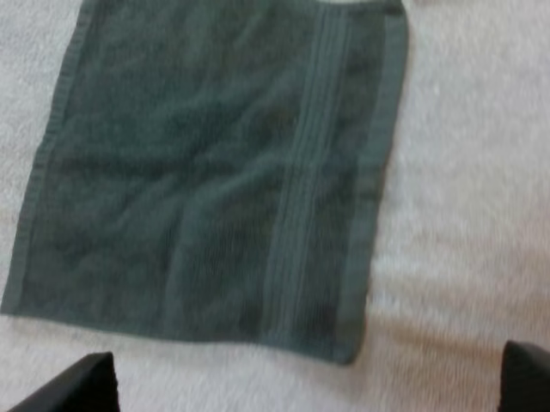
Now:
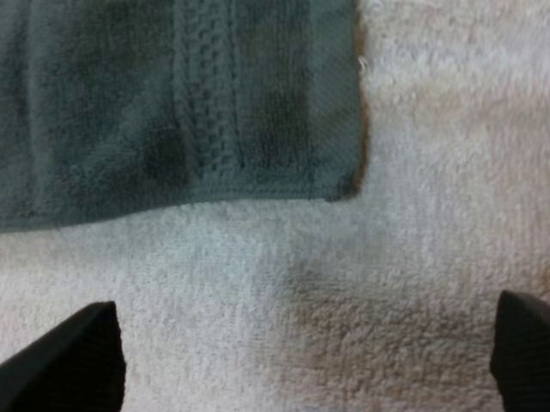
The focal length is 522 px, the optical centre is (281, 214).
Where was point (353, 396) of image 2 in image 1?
out of view
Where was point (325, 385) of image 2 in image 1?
out of view
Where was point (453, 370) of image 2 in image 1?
out of view
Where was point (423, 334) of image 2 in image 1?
out of view
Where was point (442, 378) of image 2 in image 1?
out of view
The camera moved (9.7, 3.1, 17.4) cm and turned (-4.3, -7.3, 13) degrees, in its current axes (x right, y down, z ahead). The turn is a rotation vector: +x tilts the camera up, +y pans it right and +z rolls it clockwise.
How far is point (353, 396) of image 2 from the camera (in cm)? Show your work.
Match in image 1: out of view, so can't triangulate
Depth by eye ≈ 23.3 cm
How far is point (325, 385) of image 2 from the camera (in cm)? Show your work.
Match in image 1: out of view, so can't triangulate
Depth by eye ≈ 23.7 cm
